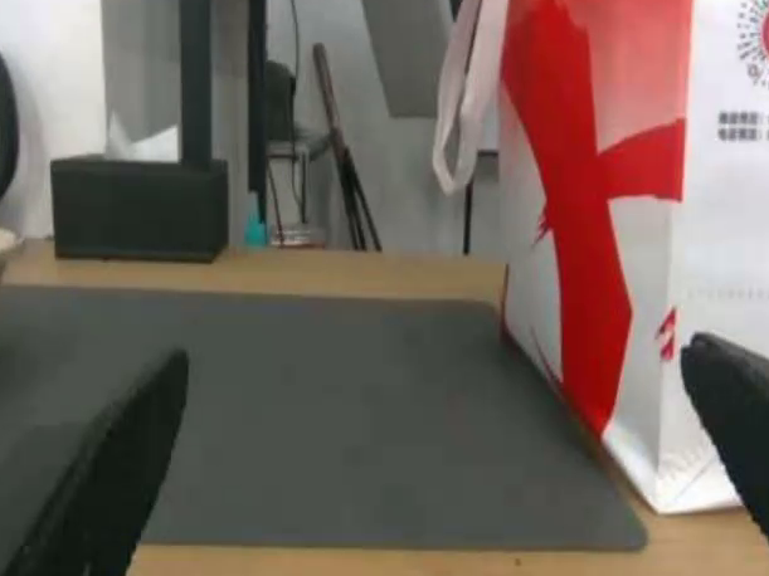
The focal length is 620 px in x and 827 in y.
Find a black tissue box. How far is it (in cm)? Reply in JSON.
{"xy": [116, 210], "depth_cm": 78.2}
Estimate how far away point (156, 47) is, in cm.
101.8
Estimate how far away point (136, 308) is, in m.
0.618
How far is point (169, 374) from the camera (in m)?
0.113
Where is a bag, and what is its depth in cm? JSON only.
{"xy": [670, 28], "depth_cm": 29.9}
